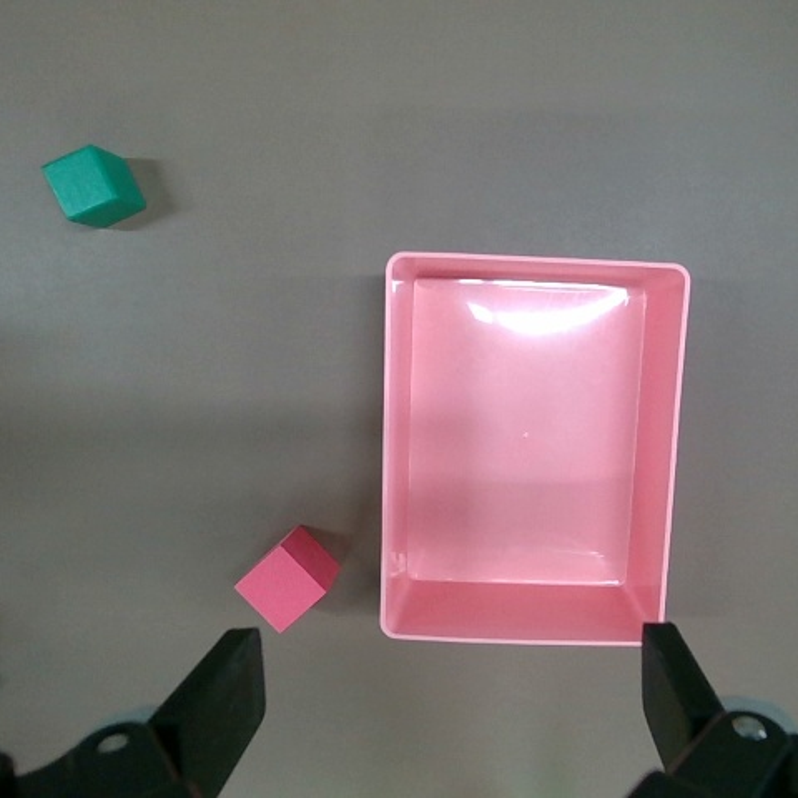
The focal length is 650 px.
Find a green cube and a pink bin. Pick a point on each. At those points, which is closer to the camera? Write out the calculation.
Green cube: at (90, 182), depth ≈ 53.7 cm
Pink bin: at (534, 366), depth ≈ 61.2 cm
Compare the depths: 53.7 < 61.2
Closer to the camera: green cube
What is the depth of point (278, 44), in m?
0.573
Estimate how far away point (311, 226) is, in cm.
59.5
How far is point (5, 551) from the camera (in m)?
0.633
